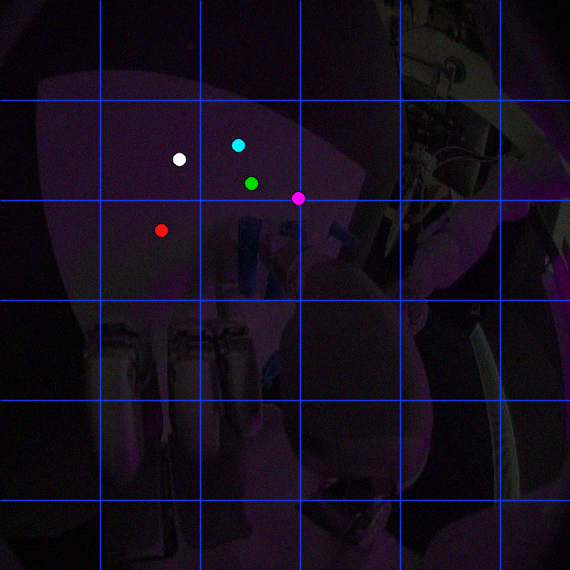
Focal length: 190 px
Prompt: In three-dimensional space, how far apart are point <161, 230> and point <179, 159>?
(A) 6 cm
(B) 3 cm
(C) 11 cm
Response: (B) 3 cm

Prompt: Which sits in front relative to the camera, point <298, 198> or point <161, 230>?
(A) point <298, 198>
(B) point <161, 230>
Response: (B) point <161, 230>

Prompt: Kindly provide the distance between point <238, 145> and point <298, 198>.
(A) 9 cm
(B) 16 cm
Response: (A) 9 cm

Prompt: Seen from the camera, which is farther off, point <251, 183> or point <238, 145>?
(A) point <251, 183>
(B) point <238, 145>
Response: (A) point <251, 183>

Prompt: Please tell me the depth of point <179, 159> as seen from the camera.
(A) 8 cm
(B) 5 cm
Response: (A) 8 cm

